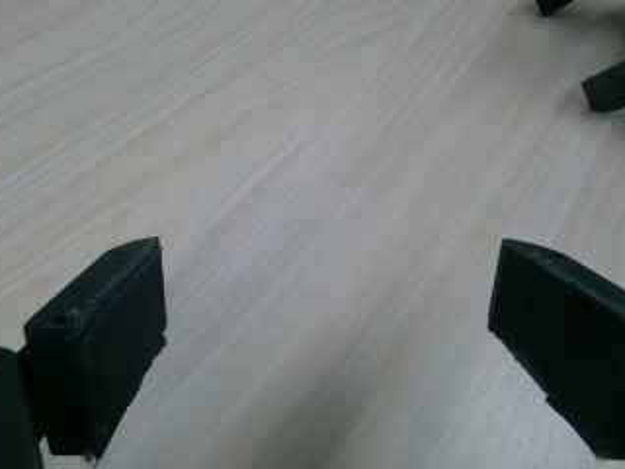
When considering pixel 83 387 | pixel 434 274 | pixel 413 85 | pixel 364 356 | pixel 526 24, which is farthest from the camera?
pixel 526 24

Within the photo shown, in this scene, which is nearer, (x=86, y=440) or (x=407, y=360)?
(x=86, y=440)

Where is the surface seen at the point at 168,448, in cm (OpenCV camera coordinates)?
(-4.6, 6.9, 13.4)

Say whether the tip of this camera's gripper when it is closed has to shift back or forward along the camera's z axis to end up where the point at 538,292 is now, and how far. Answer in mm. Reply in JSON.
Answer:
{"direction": "back", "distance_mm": 29}

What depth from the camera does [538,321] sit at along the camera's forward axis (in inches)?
3.36

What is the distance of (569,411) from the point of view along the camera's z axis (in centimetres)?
7.8

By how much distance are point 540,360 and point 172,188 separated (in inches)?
6.16

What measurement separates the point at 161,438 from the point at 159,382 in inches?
0.72

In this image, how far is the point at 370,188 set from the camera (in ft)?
0.65

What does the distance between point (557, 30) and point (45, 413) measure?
333 millimetres

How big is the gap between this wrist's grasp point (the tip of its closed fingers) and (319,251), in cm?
6.3

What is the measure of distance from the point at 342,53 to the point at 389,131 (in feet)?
0.22

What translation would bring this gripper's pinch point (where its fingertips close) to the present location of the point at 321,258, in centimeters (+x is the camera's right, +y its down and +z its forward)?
(0.0, 0.3, 6.1)

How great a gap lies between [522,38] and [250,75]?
17.4cm

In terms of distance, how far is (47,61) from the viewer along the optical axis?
23.1cm

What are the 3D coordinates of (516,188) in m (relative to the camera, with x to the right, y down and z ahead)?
(0.096, -0.022, 0.204)

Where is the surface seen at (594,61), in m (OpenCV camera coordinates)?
(0.170, -0.104, 0.263)

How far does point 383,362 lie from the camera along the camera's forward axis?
0.15m

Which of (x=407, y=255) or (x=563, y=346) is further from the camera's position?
(x=407, y=255)

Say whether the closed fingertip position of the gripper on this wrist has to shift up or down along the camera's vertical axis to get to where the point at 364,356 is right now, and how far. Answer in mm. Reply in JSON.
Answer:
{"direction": "down", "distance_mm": 37}

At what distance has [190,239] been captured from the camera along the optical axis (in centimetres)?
17.5

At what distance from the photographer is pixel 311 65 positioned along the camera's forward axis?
0.796 feet

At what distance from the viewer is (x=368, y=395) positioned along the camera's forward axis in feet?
0.48

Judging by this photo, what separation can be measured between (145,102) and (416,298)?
0.17 metres

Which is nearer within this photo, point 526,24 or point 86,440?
point 86,440

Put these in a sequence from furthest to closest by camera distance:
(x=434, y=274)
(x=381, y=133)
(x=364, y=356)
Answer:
1. (x=381, y=133)
2. (x=434, y=274)
3. (x=364, y=356)

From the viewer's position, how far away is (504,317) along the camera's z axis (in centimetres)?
9.5
